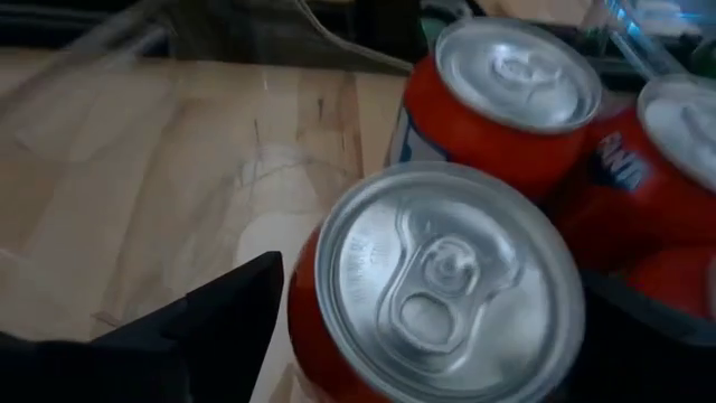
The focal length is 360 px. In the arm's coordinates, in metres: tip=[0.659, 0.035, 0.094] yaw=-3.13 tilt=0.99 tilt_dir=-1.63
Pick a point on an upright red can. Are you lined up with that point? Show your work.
Upright red can: pixel (441, 279)
Going straight down, the gripper lands at: (397, 266)
Error right in the picture ≈ 0.003 m
Error up in the picture ≈ -0.018 m
Picture right, in the arm's axes = (cos(yaw), sin(yaw)) = (cos(-3.13), sin(-3.13)) = (-1.000, -0.012)
Picture up, in the arm's axes = (-sin(yaw), cos(yaw)) = (0.012, -1.000)
Move = error right × picture right + error up × picture up = 0.003 × (-1.000, -0.012) + (-0.018) × (0.012, -1.000) = (-0.003, 0.018) m
Goal = tip + move = (0.659, 0.035) + (-0.003, 0.018) = (0.656, 0.053) m
Distance to move = √((-0.003)² + 0.018²) = 0.018 m
Lined up (within 0.02 m)? 0.018 < 0.02, so yes
